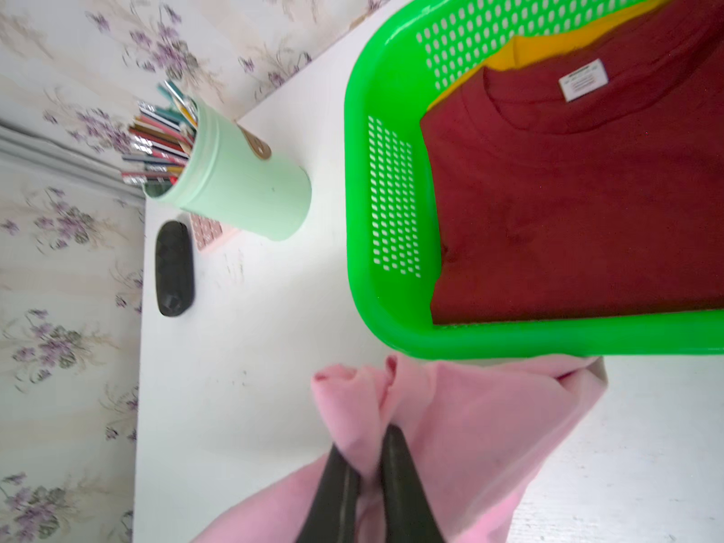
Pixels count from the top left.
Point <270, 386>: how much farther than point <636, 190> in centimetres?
19.7
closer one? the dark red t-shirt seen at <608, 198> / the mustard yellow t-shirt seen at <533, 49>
dark red t-shirt
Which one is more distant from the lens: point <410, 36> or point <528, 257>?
point <410, 36>
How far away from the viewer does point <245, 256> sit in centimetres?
45.7
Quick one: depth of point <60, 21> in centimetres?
39.9
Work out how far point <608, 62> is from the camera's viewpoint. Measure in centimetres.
21.3
